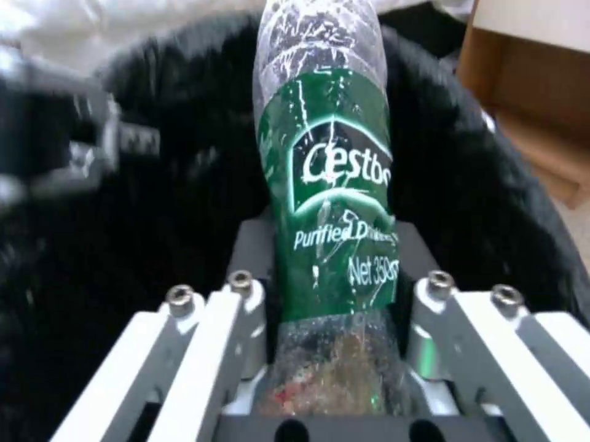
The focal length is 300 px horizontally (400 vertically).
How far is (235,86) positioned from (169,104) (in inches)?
1.70

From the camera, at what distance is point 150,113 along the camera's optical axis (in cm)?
17.8

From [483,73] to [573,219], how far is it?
0.46 m

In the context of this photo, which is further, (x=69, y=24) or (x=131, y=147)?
(x=69, y=24)

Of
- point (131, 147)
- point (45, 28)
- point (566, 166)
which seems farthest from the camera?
point (566, 166)

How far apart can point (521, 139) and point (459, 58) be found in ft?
0.85

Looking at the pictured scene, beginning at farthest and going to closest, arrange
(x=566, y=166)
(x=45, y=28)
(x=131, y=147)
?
(x=566, y=166), (x=45, y=28), (x=131, y=147)

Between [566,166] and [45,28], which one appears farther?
[566,166]

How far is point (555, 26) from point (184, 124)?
2.979ft

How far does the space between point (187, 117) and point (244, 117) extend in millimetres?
38

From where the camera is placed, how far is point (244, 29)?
0.19 m

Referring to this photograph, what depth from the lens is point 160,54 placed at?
0.582 feet

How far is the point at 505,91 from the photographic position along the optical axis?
3.533 feet

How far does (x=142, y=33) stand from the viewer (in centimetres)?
41.7

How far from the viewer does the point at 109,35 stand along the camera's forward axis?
0.39m

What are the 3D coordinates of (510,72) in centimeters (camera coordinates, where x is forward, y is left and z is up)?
(105.0, -76.8, 40.3)

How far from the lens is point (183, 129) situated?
0.19 meters

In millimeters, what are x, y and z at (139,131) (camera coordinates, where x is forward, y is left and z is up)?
(170, 89, 39)

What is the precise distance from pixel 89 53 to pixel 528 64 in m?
1.25

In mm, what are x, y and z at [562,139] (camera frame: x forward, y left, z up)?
(879, -796, 187)

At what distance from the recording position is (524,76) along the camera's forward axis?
1.02m

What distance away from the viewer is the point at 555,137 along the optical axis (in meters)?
0.89
